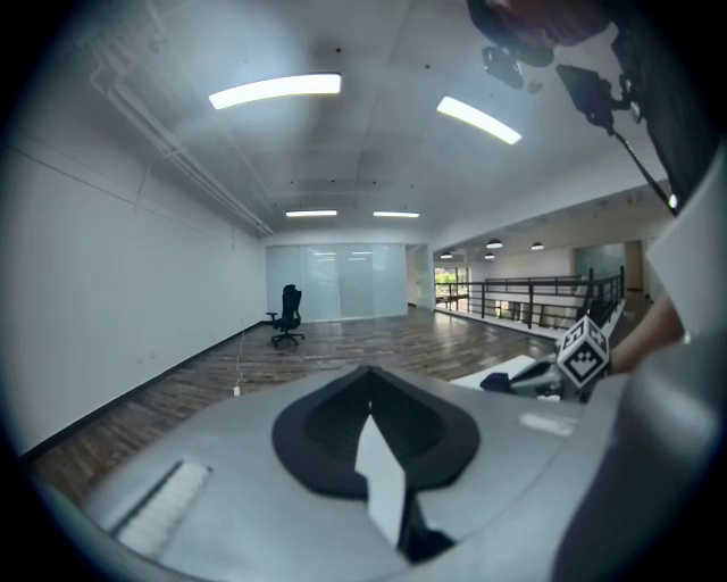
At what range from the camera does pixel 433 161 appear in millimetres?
2833

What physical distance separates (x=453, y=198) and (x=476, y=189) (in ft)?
2.523

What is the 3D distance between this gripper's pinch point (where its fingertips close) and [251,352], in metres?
2.996

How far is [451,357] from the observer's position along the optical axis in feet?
6.567

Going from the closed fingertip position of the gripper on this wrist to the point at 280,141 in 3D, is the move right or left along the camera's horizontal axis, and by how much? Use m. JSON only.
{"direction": "left", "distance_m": 1.321}

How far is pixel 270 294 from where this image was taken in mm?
4147

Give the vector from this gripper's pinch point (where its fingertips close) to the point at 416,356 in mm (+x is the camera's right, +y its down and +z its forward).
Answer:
(716, 913, 2048)

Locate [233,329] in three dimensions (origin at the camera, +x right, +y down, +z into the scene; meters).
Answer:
(-2.566, 0.879, 2.879)

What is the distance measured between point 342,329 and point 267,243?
2.932 metres

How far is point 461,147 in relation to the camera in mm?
2286

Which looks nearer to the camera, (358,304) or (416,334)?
(416,334)

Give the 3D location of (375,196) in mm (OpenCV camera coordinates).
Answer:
(320, -2236, 4015)

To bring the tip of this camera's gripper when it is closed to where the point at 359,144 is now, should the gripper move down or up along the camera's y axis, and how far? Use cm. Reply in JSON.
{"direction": "up", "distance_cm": 243.8}

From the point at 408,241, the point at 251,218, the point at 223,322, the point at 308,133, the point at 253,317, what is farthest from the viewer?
the point at 408,241

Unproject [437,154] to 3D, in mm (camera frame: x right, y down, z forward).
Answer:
(1404, -2449, 2589)

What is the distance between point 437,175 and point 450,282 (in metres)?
2.953

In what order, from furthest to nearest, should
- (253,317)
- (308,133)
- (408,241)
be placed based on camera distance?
(408,241)
(253,317)
(308,133)

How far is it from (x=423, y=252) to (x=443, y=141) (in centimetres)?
322.3

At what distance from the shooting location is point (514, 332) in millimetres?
2432

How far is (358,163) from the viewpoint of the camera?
291.7 centimetres

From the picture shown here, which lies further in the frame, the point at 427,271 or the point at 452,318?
the point at 427,271

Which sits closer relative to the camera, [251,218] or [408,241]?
[251,218]

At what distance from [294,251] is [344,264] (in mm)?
1358

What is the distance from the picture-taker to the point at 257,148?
82.67 inches

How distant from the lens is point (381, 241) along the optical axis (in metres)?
4.642

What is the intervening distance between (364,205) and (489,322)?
419.5 centimetres

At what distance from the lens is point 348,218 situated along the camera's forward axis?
448.2 centimetres
